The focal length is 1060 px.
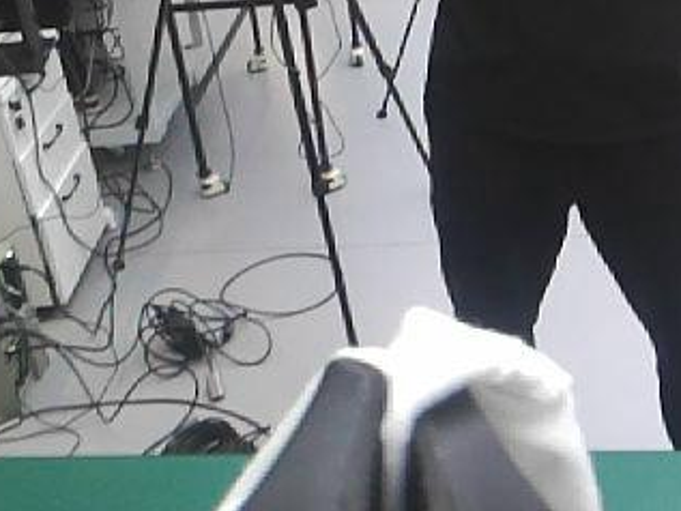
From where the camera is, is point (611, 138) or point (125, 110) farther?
point (125, 110)

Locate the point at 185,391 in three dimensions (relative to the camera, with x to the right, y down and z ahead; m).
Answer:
(-0.332, 0.291, 2.343)

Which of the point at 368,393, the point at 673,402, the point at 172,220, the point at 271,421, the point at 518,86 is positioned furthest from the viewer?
the point at 172,220

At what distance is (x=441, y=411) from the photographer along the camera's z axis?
105mm

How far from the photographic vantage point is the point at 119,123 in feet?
9.99

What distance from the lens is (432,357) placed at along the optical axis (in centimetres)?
11.7

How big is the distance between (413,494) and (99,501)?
2.879 ft

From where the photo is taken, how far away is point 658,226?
1279mm

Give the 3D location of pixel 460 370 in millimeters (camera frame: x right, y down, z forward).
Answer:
(13, 12, 113)

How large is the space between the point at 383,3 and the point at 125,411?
232.3cm

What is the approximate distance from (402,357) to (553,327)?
2.27 m

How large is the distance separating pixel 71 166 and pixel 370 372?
265.4 cm

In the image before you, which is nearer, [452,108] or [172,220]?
[452,108]

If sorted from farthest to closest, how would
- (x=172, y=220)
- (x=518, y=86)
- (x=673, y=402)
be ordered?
1. (x=172, y=220)
2. (x=673, y=402)
3. (x=518, y=86)

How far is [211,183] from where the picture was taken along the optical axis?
3069mm

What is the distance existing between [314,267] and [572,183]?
57.65 inches

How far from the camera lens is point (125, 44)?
3.14 metres

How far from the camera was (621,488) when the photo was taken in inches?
33.70

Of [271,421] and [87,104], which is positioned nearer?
[271,421]

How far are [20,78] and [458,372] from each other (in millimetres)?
2456

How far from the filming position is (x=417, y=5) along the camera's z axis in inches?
157.50

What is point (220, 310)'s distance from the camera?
2569 mm

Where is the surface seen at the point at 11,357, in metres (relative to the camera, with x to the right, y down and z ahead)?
(-0.699, 0.213, 2.332)
